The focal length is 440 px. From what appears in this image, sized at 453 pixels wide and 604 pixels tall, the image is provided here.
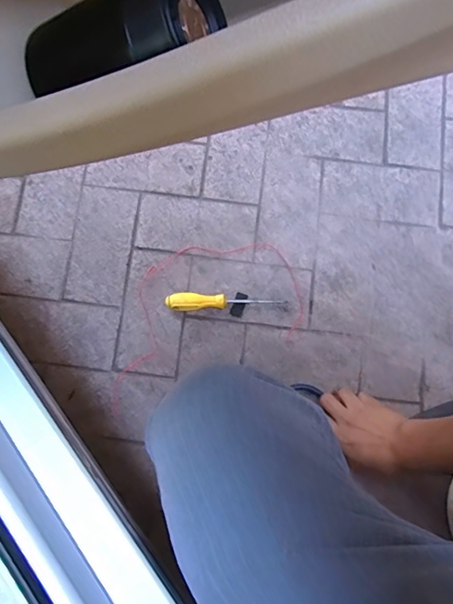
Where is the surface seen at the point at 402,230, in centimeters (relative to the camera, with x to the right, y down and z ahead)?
(29.6, -12.0, 74.8)

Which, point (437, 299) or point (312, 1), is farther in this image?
point (437, 299)

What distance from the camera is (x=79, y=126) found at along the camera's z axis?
20.2cm

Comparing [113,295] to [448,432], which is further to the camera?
[113,295]

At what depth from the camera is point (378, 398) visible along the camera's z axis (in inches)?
27.38

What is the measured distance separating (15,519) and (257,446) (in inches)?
7.86

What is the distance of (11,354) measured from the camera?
44.2cm

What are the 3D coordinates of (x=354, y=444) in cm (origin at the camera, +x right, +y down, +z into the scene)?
(17.1, 19.0, 59.1)

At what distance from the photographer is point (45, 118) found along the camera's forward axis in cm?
20.0

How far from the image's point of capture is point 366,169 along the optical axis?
0.768 meters

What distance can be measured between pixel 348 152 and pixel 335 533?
2.071 ft

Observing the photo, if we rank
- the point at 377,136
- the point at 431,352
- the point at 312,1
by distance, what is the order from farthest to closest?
the point at 377,136 > the point at 431,352 > the point at 312,1

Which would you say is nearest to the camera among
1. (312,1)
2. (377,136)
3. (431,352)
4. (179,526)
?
(312,1)

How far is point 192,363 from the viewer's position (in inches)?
27.69

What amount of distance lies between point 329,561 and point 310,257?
49.0 cm

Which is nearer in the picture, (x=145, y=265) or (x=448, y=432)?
(x=448, y=432)

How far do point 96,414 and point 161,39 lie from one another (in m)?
0.589

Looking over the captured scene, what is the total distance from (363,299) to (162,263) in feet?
1.098

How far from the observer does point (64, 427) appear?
0.431 meters

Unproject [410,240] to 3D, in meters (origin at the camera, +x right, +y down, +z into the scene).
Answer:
(0.310, -0.103, 0.747)

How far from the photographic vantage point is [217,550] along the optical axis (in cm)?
32.2

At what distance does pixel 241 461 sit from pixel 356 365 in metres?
0.421

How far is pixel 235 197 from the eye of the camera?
75.6cm
